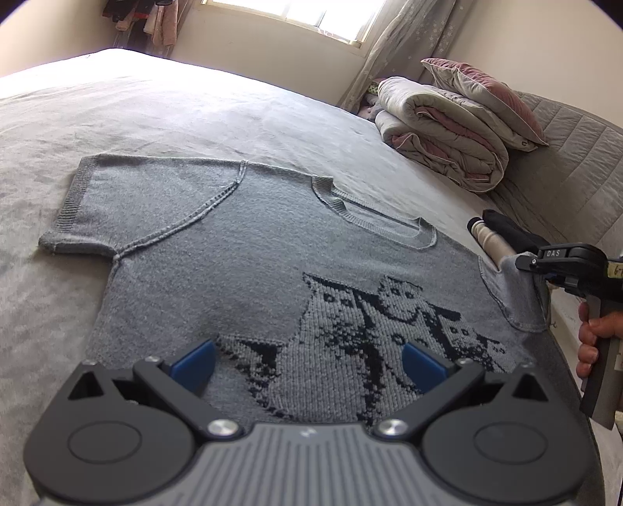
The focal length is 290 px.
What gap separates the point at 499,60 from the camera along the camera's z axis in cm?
117.1

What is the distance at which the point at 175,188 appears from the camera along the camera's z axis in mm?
239

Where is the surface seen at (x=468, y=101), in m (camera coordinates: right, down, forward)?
(0.618, -0.661, 0.843)

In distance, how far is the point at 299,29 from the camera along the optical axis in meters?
1.693

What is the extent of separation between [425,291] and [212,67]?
242.8 cm

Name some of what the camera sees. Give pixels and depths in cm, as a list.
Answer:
- bed (194, 104): 49.0 cm
- grey sweater (241, 249): 21.2 cm

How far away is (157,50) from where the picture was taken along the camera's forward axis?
5.042ft

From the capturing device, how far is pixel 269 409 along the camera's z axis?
131mm

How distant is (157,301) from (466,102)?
1173 millimetres

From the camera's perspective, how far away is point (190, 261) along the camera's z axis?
182 mm

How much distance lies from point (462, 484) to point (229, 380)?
0.389ft

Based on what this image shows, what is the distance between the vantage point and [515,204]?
2.902 feet

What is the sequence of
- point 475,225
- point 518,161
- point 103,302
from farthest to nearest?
point 518,161 → point 475,225 → point 103,302

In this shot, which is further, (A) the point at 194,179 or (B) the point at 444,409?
(A) the point at 194,179

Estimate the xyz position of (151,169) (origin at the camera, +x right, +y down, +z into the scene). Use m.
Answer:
(-0.156, -0.105, 0.248)

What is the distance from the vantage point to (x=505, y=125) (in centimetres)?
82.2

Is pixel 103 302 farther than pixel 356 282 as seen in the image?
No

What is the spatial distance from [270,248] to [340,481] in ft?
0.640
